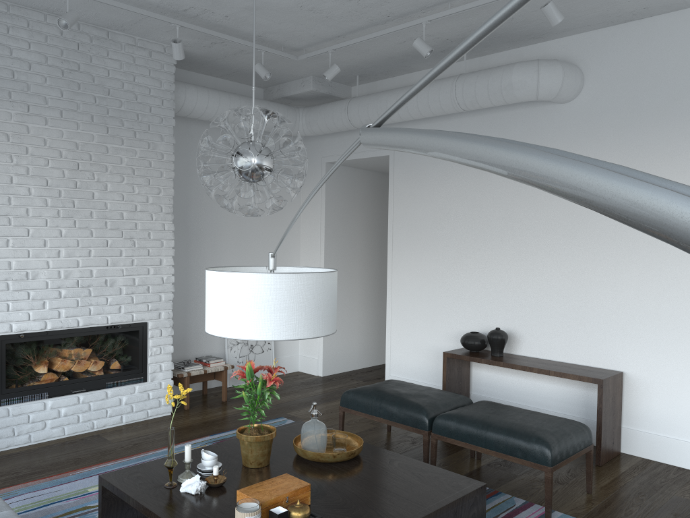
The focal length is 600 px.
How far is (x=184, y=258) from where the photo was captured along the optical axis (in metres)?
5.98

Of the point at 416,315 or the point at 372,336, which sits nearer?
the point at 416,315

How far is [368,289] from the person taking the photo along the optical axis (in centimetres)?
736

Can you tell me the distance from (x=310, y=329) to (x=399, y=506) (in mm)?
1235

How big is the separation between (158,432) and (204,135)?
9.32ft

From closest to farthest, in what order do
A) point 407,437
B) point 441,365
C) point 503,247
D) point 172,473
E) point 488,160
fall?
point 488,160 → point 172,473 → point 407,437 → point 503,247 → point 441,365

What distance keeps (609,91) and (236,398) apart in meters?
4.25

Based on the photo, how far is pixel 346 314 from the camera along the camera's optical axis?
279 inches

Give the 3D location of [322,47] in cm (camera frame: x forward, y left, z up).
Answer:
(516, 19, 182)

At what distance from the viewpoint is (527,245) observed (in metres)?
5.04

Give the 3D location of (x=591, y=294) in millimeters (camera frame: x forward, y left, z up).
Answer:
(4670, -1925, -276)

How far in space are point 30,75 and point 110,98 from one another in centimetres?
60

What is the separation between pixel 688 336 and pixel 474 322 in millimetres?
1739

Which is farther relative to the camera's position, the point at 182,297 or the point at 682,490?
the point at 182,297

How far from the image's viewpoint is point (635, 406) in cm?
445

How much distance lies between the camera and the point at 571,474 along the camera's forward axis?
4.06 m

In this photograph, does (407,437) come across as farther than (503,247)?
No

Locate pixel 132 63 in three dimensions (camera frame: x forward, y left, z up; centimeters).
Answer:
(492, 175, 161)

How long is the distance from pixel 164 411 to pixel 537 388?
3205 mm

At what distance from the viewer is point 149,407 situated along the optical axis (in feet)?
16.8

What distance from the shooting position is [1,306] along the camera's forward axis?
4.28m

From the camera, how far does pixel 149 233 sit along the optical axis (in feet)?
16.6

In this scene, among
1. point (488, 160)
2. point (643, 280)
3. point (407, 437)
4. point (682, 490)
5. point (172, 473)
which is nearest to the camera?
point (488, 160)
